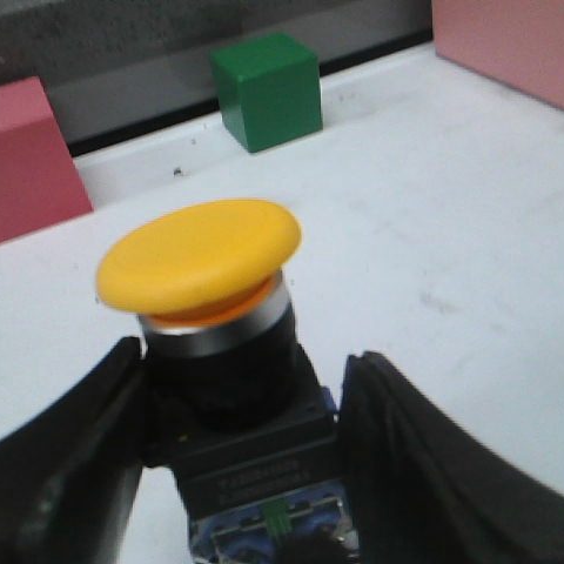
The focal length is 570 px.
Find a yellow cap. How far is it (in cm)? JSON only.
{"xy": [203, 255], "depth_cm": 10.1}
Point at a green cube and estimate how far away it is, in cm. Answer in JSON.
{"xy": [266, 76], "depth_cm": 31.4}
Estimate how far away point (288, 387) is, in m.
0.111
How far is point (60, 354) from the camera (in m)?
0.236
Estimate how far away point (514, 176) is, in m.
0.282
